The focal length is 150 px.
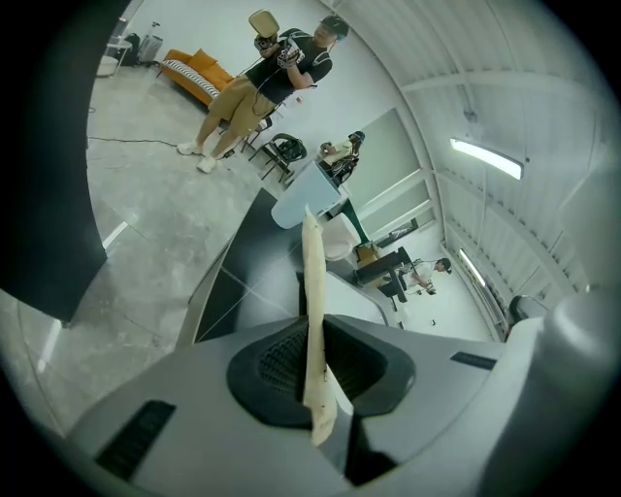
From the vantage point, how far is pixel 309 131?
7.181 ft

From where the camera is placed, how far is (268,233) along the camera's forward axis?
23.4cm

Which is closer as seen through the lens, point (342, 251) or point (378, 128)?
point (342, 251)

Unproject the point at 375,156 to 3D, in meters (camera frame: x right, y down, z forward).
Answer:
(1.294, -1.834, 2.626)

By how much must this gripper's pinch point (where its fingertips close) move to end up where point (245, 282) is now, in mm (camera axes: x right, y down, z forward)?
(-85, -10, 47)

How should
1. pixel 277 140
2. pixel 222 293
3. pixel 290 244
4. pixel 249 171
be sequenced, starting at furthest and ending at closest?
pixel 277 140, pixel 249 171, pixel 290 244, pixel 222 293

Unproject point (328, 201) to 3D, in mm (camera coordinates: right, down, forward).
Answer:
(26, -72, 232)

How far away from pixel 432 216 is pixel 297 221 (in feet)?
16.66

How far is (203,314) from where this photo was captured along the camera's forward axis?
0.346 ft

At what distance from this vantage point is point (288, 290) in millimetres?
205

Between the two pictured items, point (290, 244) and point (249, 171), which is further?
point (249, 171)

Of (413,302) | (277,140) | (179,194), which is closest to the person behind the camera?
(179,194)

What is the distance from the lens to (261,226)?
22.9cm

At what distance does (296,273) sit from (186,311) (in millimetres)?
763

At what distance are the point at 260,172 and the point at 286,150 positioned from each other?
0.49 m

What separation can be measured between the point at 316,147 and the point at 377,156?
1302 mm

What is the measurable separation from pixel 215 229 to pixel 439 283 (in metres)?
5.72

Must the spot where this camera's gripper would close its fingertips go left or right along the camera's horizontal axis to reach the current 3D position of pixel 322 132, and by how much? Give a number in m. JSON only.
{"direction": "right", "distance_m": 0.176}

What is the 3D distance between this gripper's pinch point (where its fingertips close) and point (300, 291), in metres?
0.12

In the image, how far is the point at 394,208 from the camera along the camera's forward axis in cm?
349.9

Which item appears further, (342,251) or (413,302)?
(413,302)

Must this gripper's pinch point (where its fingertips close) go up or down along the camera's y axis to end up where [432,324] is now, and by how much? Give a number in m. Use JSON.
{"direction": "down", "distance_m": 2.357}

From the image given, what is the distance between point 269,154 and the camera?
240.2cm

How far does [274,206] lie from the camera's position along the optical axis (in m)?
0.29

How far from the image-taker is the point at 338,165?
1847 millimetres

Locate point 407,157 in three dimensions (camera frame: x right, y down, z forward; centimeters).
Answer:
(209.3, -194.2, 262.7)

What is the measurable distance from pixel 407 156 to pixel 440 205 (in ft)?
6.10
